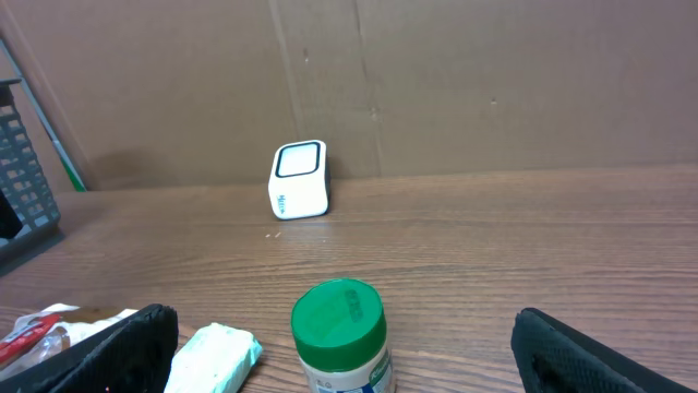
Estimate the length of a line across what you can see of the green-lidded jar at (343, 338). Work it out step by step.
Physical size ≈ 6.0 cm
Endpoints: (297, 346), (387, 332)
Apparent size = √((387 - 297)² + (346 - 332)²) = 91 px
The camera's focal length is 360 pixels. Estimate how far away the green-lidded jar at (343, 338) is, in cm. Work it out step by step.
Depth = focal length · physical size / apparent size = 360 · 6.0 / 91 = 23.7 cm
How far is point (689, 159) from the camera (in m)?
0.495
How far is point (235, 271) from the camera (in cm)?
45.7
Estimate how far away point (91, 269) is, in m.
0.530
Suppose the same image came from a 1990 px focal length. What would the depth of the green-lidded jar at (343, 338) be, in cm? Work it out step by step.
Depth = focal length · physical size / apparent size = 1990 · 6.0 / 91 = 131.2 cm
